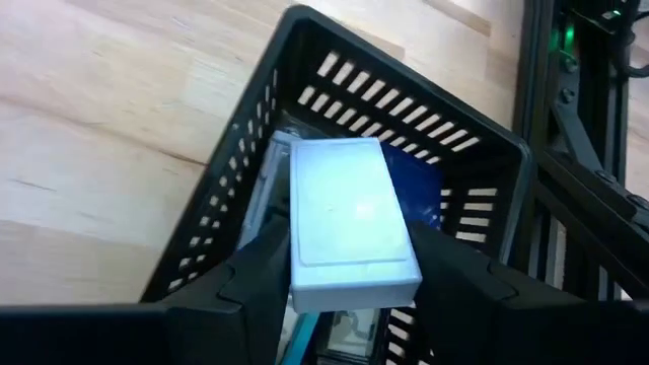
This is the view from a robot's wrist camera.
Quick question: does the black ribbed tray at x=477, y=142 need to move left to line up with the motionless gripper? yes
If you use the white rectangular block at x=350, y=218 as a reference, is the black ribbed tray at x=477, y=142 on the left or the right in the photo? right
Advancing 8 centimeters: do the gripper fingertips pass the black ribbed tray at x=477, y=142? yes
